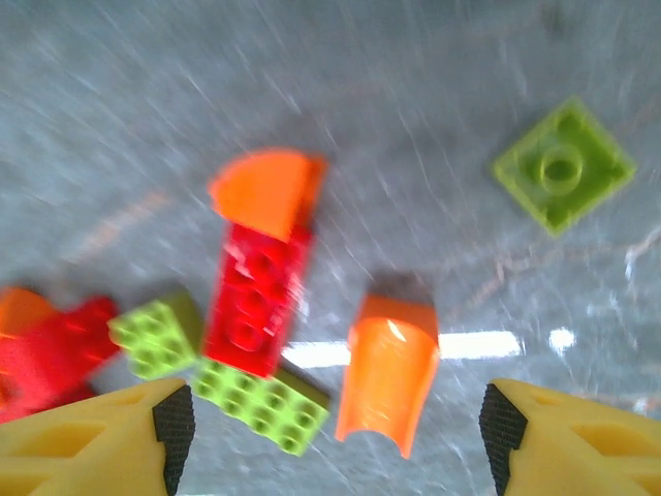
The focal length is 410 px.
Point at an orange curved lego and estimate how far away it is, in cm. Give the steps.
Pixel: (390, 372)
Endpoints: (346, 366), (430, 386)
Apparent size = sqrt((430 - 346)^2 + (386 - 366)^2) = 86 px
Real size ≈ 3.3 cm
Depth = focal length * real size / apparent size = 410 * 3.3 / 86 = 15.7 cm
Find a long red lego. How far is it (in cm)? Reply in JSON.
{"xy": [256, 310], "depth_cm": 16.8}
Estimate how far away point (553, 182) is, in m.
0.137
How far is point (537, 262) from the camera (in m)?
0.163
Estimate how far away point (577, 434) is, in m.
0.066
